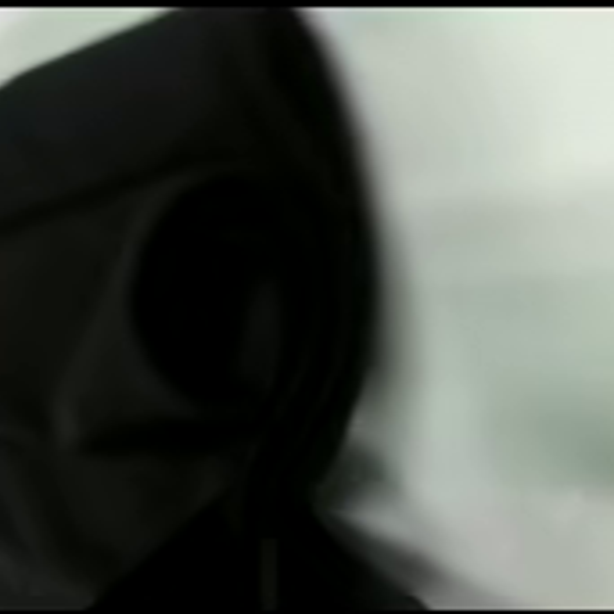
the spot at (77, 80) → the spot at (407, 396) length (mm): 96
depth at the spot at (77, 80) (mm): 175
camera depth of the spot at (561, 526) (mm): 149
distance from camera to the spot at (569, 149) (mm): 118
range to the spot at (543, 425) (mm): 141
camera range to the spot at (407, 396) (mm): 158
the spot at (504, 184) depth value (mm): 125
